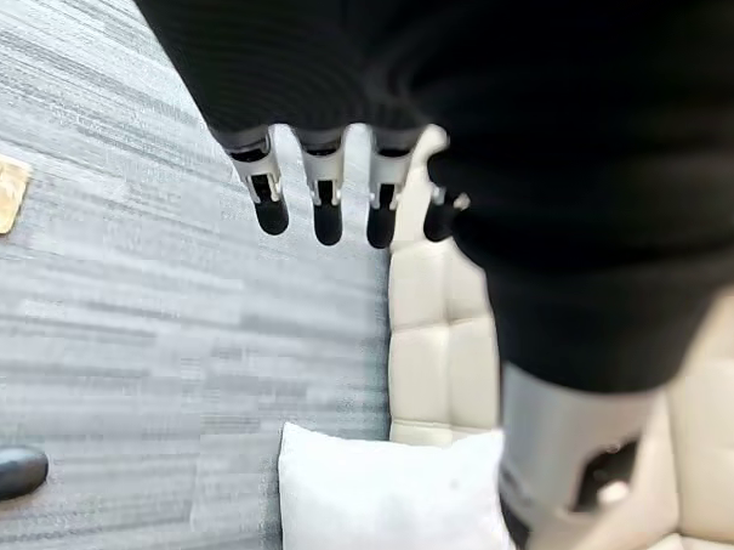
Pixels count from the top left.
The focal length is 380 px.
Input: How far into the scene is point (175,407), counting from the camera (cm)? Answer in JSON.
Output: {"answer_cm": 57.8}
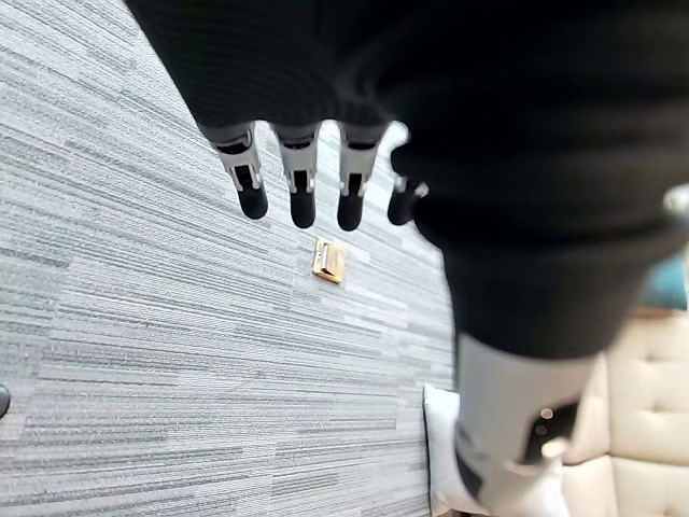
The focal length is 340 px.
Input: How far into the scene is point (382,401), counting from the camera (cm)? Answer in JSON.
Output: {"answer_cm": 101.0}
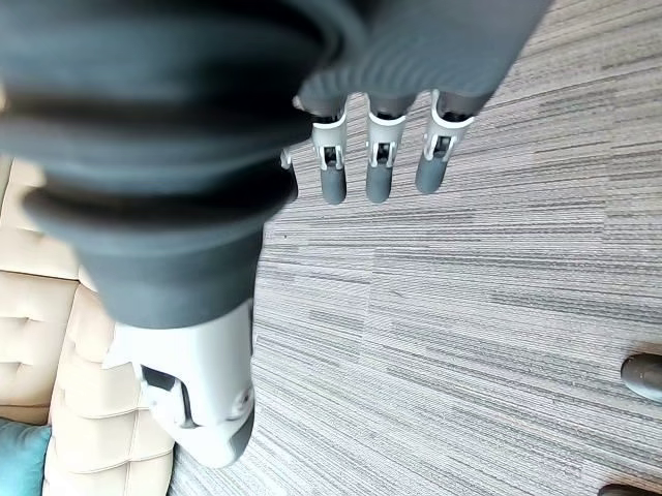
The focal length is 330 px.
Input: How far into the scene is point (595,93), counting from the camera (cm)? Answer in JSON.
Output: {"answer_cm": 53.8}
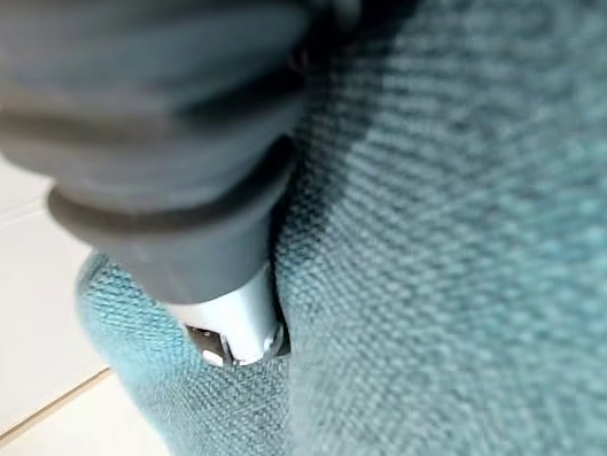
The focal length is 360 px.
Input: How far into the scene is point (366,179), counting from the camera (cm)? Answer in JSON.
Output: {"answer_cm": 7.2}
